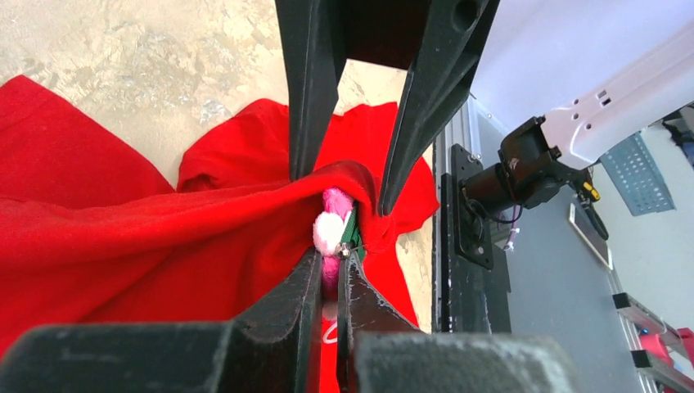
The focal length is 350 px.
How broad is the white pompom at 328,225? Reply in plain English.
In reality, the white pompom at 328,225 is 1 centimetre wide.
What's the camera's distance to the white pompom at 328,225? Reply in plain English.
The camera sees the white pompom at 328,225 at a depth of 14 centimetres.
